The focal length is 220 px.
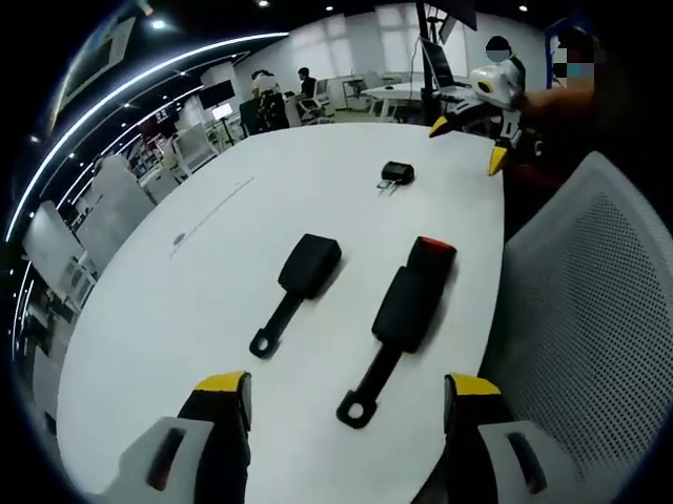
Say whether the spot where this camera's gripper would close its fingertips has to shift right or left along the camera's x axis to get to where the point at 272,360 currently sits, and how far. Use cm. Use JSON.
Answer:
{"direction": "left", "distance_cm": 7.8}

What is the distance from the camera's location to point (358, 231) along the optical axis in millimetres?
303

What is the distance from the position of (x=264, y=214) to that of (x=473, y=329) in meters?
0.363

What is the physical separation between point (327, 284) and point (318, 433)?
16.3 centimetres

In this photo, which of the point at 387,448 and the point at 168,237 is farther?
the point at 168,237

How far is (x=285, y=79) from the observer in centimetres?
322.7

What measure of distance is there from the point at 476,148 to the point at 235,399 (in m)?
0.629

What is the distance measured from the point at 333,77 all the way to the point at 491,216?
15.113 feet

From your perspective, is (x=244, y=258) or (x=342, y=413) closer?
(x=342, y=413)

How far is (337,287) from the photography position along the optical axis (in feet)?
0.830

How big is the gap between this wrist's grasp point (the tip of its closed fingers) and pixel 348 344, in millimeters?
94

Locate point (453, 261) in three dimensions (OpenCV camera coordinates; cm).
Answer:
(13.1, -0.5, 24.5)

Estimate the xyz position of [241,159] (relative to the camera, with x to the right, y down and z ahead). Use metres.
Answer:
(-0.349, -0.361, 0.632)

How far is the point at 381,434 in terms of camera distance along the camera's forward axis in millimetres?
149

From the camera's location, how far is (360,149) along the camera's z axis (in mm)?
483

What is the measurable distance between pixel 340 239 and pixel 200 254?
259mm

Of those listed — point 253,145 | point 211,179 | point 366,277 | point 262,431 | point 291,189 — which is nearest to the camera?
point 262,431

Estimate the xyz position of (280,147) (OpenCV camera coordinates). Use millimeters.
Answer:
(-202, -372, 608)

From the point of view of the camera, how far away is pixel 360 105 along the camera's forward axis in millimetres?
3346

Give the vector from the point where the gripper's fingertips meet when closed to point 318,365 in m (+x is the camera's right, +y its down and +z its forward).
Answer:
(-0.029, 0.039, 0.084)

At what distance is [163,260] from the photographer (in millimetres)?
359

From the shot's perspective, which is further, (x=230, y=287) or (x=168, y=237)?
(x=168, y=237)

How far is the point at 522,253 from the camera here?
200 mm

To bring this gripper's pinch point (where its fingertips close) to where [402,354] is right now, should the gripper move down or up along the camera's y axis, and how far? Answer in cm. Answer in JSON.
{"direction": "down", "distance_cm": 2.5}

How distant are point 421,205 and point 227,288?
1.014 ft

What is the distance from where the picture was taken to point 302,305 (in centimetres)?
24.5

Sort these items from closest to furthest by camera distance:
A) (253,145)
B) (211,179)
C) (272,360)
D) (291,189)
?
(272,360)
(291,189)
(211,179)
(253,145)
